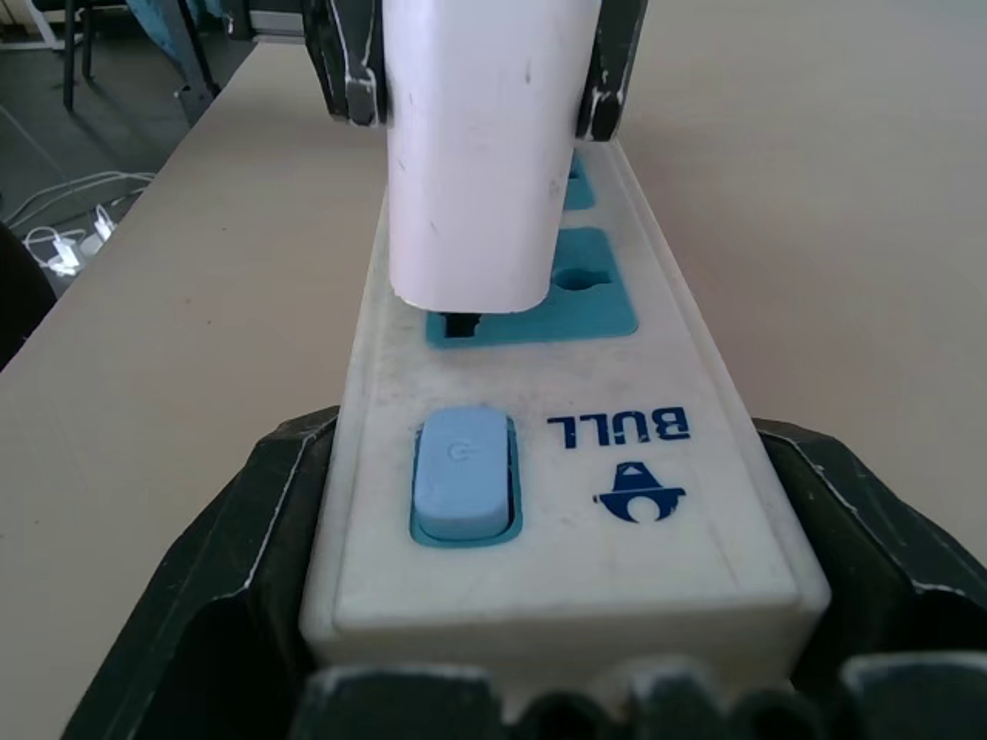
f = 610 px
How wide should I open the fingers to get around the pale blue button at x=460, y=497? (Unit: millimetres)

11 mm

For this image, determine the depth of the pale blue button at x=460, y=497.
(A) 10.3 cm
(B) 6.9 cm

(B) 6.9 cm

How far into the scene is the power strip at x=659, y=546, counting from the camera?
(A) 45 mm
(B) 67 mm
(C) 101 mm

(B) 67 mm

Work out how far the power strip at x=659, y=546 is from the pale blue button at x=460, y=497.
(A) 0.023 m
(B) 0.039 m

(A) 0.023 m

